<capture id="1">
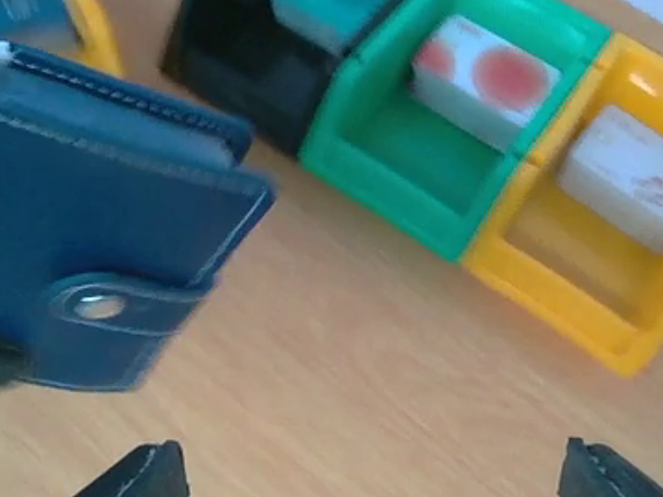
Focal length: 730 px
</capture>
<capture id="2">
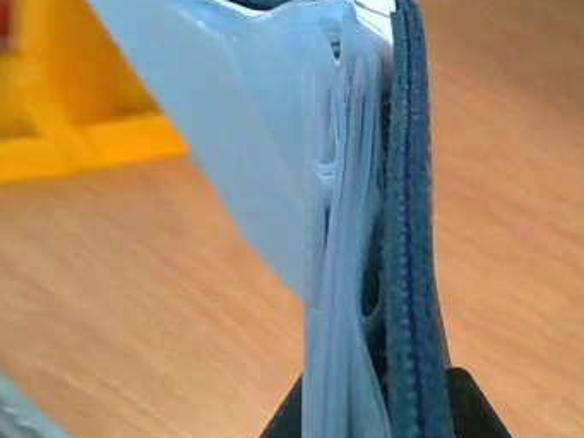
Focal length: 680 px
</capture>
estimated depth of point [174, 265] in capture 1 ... 179 millimeters
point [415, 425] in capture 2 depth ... 63 millimeters
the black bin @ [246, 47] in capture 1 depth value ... 537 millimeters
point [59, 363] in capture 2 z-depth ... 442 millimeters
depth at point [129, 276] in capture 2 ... 438 millimeters
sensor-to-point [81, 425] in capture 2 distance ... 428 millimeters
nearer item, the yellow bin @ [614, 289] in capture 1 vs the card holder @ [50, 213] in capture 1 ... the card holder
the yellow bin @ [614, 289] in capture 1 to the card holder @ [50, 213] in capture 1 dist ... 388 millimeters
